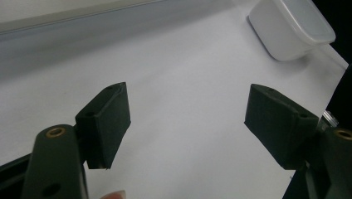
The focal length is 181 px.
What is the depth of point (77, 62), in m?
0.174
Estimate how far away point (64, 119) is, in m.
0.149
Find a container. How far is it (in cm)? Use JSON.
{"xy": [292, 26], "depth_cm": 27.5}
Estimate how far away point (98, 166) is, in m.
0.080
